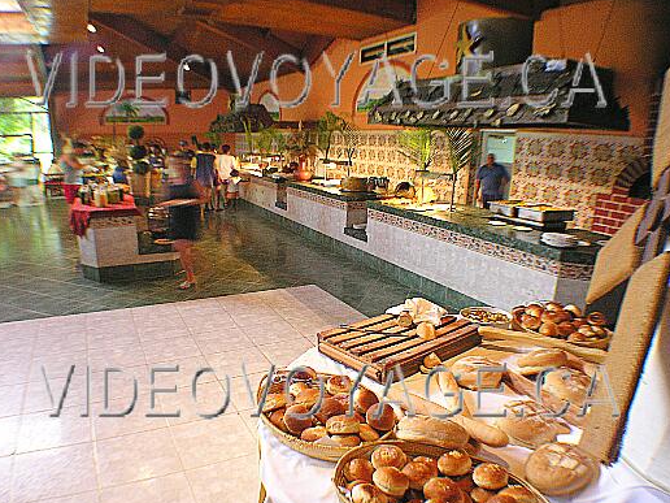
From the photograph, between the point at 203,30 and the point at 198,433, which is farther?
the point at 203,30

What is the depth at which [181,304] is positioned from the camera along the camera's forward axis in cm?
587

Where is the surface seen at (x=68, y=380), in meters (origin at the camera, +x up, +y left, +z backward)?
(-1.07, 2.21, -4.06)

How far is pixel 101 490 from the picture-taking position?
2.79m

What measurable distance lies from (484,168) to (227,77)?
12.8 meters

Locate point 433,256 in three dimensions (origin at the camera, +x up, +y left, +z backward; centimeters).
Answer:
(-7, -124, -611)

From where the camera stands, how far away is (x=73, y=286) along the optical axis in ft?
21.5

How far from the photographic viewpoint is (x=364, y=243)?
7694 mm

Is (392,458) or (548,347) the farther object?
(548,347)

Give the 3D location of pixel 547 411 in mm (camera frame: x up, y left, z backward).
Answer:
(-530, -705, -1602)

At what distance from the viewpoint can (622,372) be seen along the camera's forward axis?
101 centimetres

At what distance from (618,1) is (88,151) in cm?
1206

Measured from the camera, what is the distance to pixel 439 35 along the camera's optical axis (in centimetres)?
792

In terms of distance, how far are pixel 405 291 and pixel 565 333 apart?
440cm

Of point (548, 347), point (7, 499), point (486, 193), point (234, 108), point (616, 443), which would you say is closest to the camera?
point (616, 443)

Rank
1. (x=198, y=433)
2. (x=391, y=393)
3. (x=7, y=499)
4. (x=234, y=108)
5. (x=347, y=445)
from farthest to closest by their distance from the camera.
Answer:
(x=234, y=108) → (x=198, y=433) → (x=7, y=499) → (x=391, y=393) → (x=347, y=445)

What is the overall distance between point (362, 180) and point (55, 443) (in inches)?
242

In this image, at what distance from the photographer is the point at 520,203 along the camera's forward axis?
5481 mm

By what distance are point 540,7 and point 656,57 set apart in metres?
1.68

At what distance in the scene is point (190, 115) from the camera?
752 inches

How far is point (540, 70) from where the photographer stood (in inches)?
188

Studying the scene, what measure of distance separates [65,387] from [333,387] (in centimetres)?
319

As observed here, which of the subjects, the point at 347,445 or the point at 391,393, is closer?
the point at 347,445
